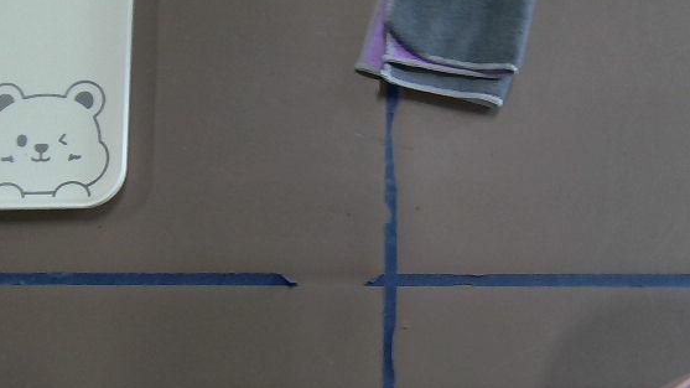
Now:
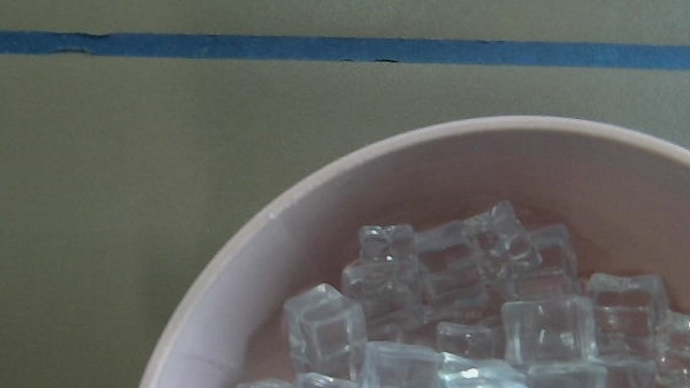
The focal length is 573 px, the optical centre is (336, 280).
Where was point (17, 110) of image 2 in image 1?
[435, 317]
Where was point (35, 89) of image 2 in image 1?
[444, 305]
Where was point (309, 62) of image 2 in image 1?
[595, 288]
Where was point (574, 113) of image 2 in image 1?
out of view
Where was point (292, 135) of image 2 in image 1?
[589, 328]
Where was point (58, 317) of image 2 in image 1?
out of view
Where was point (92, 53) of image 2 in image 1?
[475, 285]
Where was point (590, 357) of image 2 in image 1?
out of view
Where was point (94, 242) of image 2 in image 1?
out of view
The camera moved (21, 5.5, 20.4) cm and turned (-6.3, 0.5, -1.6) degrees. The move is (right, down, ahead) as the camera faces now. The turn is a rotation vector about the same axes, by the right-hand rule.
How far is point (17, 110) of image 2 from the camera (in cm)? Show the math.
In image 1: (435, 317)
Lens distortion: small
Without the rotation = (435, 317) rotated by (6.3, -0.5, 1.6) degrees = (430, 257)
Shift in x = 430 - 17 = 413 px
Pixels from centre = 430 - 336 = 94 px
Depth = (focal length * move right - pixels from centre * move ahead) / shift = (573 * 21 - 94 * 20.4) / 413 = (12033 - 1917.6) / 413 = 10115.4 / 413 = 24.5 cm
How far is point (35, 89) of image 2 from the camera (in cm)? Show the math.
In image 1: (444, 305)
Lens distortion: small
Without the rotation = (444, 305) rotated by (6.3, -0.5, 1.6) degrees = (439, 245)
Shift in x = 439 - 35 = 404 px
Pixels from centre = 439 - 336 = 103 px
Depth = (focal length * move right - pixels from centre * move ahead) / shift = (573 * 21 - 103 * 20.4) / 404 = (12033 - 2101.2) / 404 = 9931.8 / 404 = 24.6 cm
